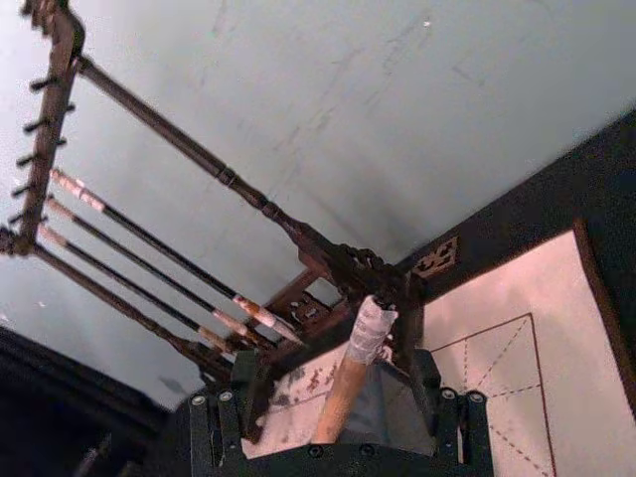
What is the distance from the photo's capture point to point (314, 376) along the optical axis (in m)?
0.440

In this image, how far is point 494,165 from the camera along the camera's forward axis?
13.58 inches

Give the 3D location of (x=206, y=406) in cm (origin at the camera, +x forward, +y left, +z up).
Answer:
(13.6, 3.8, -5.9)

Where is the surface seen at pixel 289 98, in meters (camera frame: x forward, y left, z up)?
(0.358, 0.024, 0.128)

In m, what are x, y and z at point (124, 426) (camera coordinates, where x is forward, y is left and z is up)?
(0.923, 0.454, -0.448)

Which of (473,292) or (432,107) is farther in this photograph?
(432,107)

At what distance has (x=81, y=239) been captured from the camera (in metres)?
0.592

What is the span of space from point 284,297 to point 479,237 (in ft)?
0.599

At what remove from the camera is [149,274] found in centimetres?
61.1

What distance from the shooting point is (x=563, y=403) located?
197 millimetres

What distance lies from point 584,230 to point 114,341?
0.855 meters

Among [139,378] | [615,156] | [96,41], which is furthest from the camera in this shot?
[139,378]

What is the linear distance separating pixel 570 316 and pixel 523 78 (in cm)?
18.2

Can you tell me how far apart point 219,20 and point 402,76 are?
6.33 inches

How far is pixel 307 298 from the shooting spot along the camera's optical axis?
35.4 cm

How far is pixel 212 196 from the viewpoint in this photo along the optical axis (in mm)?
466

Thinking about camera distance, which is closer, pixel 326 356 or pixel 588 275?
pixel 588 275

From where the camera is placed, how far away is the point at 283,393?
1.569ft

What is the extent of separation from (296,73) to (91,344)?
806mm

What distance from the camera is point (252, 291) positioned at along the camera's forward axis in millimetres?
571

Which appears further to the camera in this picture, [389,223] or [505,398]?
[389,223]

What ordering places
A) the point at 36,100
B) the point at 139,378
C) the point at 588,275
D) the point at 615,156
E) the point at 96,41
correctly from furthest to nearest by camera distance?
1. the point at 139,378
2. the point at 36,100
3. the point at 96,41
4. the point at 615,156
5. the point at 588,275

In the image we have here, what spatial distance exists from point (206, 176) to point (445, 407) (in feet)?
1.244
